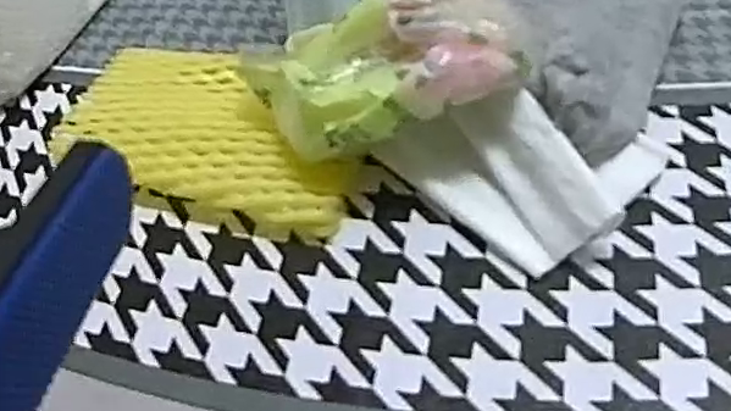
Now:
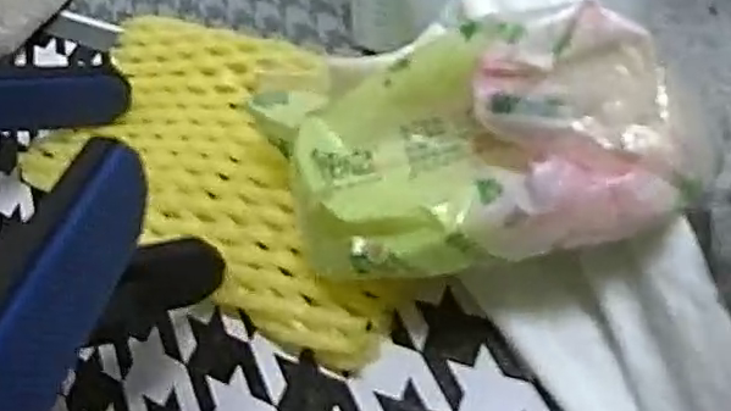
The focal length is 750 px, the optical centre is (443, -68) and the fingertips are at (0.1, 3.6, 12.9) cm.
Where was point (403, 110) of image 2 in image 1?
[346, 45]
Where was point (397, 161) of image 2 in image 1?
[345, 76]
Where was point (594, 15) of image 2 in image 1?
out of view
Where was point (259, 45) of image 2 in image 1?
[223, 58]
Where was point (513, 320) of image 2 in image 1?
[428, 184]
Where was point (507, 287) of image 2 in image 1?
[420, 165]
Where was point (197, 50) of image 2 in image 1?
[177, 63]
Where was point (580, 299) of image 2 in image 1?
[471, 164]
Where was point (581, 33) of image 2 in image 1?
out of view
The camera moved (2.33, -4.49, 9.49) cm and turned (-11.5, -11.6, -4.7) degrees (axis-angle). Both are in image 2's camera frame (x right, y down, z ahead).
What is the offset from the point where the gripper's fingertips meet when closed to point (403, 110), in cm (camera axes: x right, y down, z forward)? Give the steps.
In image 1: (346, 45)
Lens distortion: small
Corrected for the turn = (346, 45) rotated by (11.5, 11.6, 4.7) degrees = (496, -109)
Parallax in y = -109 − 110 = -219 px
Pixels from centre = -109 − (-68) = -41 px
Depth = (focal length × move down − pixels from centre × move ahead) / parallax = (750 × (-4.49) − (-41) × 9.49) / (-219) = (-3367.5 − (-389.09)) / (-219) = -2978.41 / (-219) = 13.6 cm
Right of the camera = (x − centre x) × depth / focal length = (403 − 443) × 13.6 / 750 = -0.7 cm
Down from the camera = (y − centre y) × depth / focal length = (110 − (-68)) × 13.6 / 750 = 3.2 cm
Offset = (right, down, depth) − fingertips = (-0.7, 3.2, 13.6) − (0.1, 3.6, 12.9) = (-0.8, -0.4, 0.7) cm
Would the fingertips close on that exact spot? maybe
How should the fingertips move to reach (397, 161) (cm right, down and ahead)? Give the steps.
In image 1: (345, 76)
Lens distortion: small
Corrected for the turn = (345, 76) rotated by (11.5, 11.6, 4.7) degrees = (493, -79)
Parallax in y = -79 − 161 = -240 px
Pixels from centre = -79 − (-68) = -11 px
Depth = (focal length × move down − pixels from centre × move ahead) / parallax = (750 × (-4.49) − (-11) × 9.49) / (-240) = (-3367.5 − (-104.39)) / (-240) = -3263.11 / (-240) = 13.6 cm
Right of the camera ≈ -0.9 cm
Down from the camera ≈ 4.3 cm
Offset = (right, down, depth) − fingertips = (-0.9, 4.3, 13.6) − (0.1, 3.6, 12.9) = (-1.0, 0.7, 0.7) cm
Would the fingertips close on that exact spot? yes
